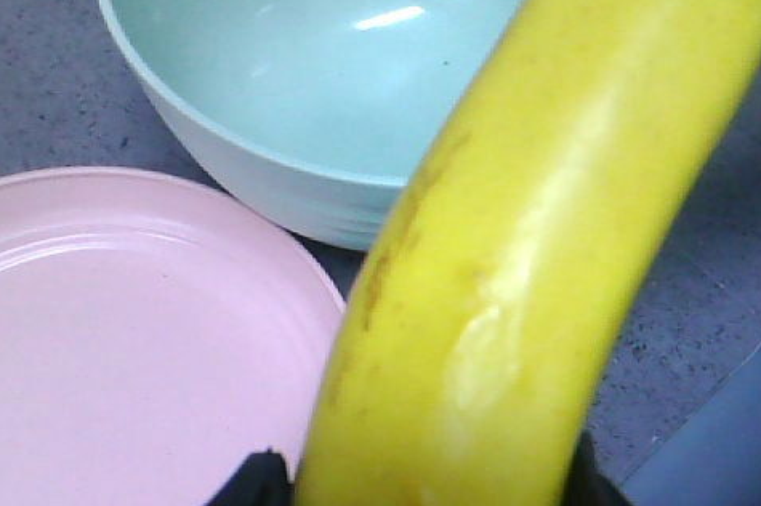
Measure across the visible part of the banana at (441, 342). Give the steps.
Real size: about 3.5 cm
Edges: (349, 310), (591, 395)
Apparent size = sqrt((591 - 349)^2 + (395 - 310)^2) = 256 px
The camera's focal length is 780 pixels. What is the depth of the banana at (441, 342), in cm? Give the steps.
Depth = focal length * real size / apparent size = 780 * 3.5 / 256 = 10.7 cm
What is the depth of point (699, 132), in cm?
11.0
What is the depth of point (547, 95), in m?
0.105
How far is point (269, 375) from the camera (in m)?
0.289
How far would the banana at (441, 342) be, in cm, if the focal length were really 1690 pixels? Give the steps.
Depth = focal length * real size / apparent size = 1690 * 3.5 / 256 = 23.1 cm
